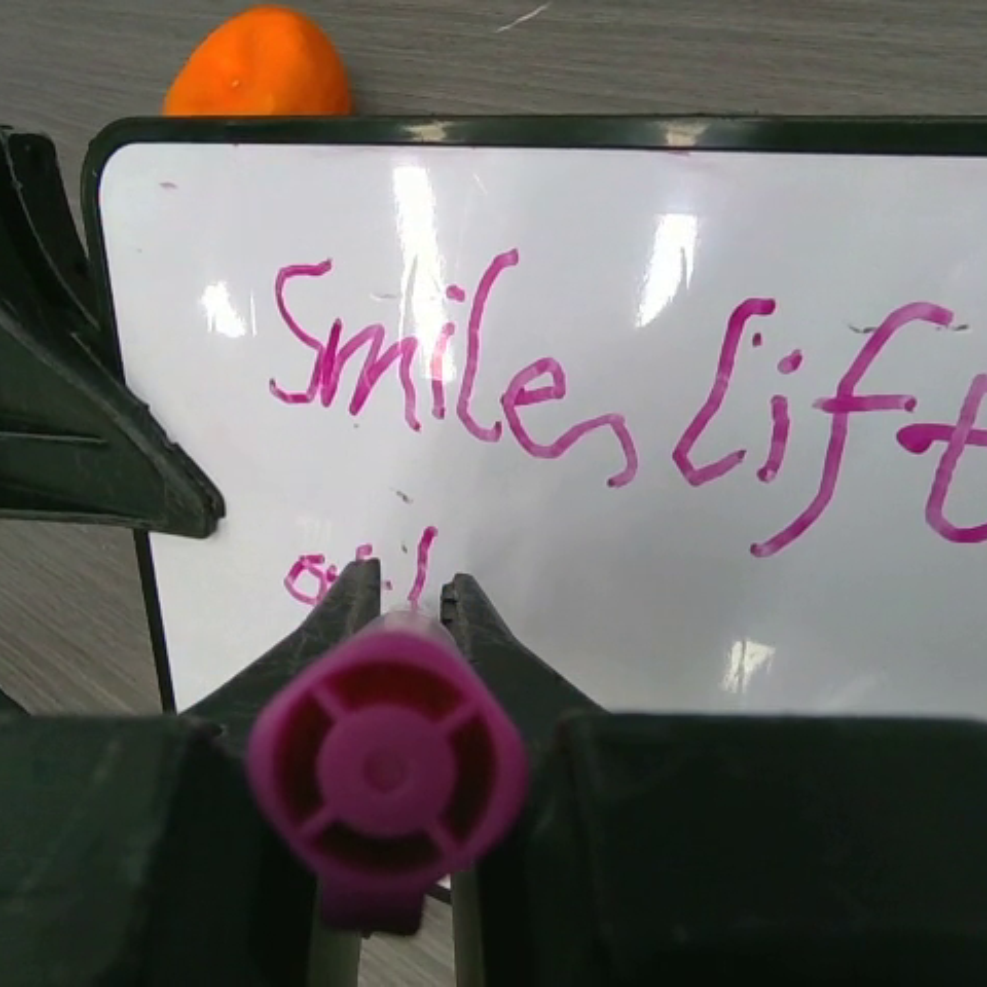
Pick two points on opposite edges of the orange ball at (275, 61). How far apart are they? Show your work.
Physical size ≈ 6.9 cm
Edge pixels: (188, 61), (342, 61)
Size in pixels = 342 − 188 = 154 px
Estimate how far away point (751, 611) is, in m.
0.160
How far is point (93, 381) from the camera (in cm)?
21.3
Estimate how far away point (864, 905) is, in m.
0.030
